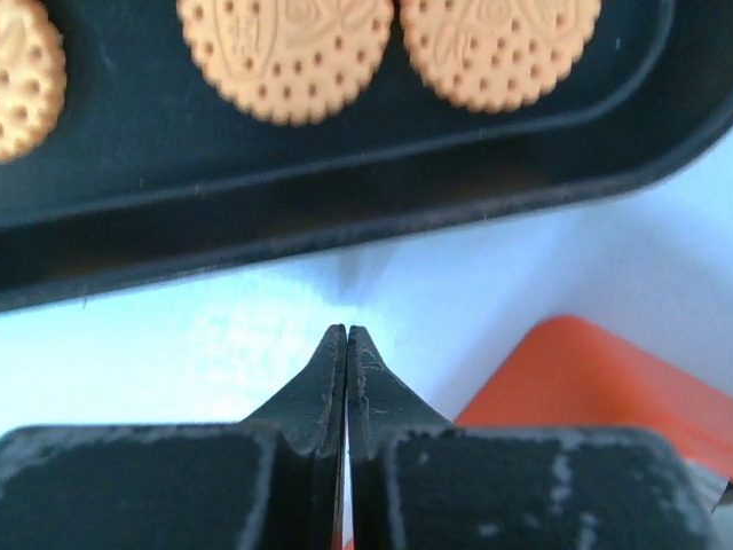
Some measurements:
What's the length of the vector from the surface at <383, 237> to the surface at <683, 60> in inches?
About 3.6 inches apart.
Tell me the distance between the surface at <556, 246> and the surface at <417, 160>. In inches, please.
Somewhere around 2.2 inches.
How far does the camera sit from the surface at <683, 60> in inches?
It's about 5.1 inches away.
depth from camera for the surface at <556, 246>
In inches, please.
6.2 inches.
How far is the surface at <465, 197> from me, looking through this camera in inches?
Around 4.9 inches.
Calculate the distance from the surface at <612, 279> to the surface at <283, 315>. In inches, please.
They're about 4.3 inches apart.
